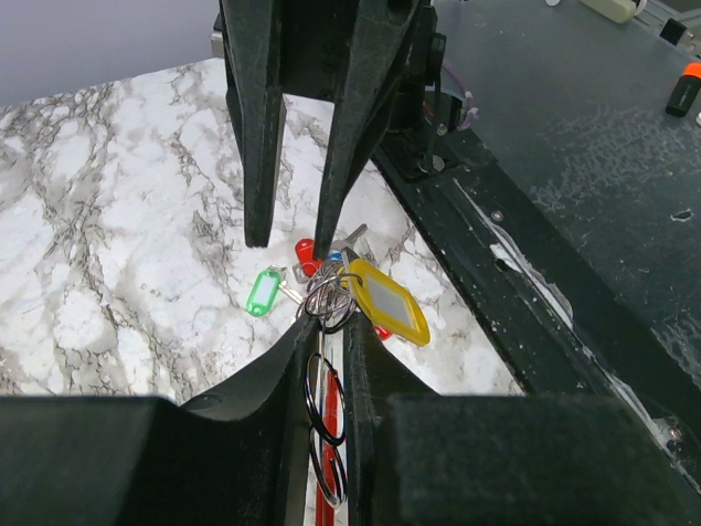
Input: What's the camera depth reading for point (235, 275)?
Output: 418mm.
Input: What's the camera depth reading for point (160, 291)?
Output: 410mm.
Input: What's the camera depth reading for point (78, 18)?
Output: 571mm.
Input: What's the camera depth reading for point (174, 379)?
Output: 359mm.
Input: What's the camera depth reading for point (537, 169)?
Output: 494mm.
